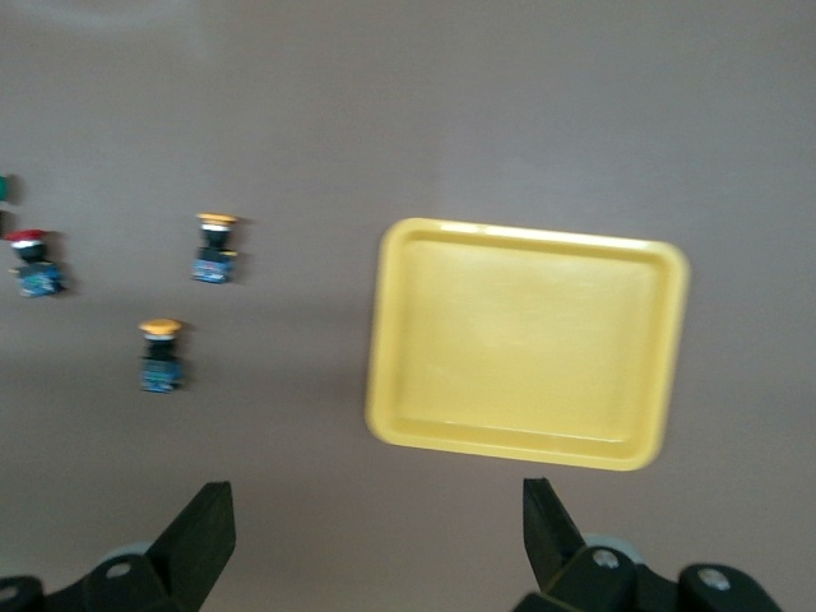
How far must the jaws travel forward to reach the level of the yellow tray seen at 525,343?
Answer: 41.6 cm.
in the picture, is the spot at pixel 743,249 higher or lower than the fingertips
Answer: Higher.
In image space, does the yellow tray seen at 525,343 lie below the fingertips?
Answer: No.
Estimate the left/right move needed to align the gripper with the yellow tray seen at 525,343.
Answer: 15.0 cm right.
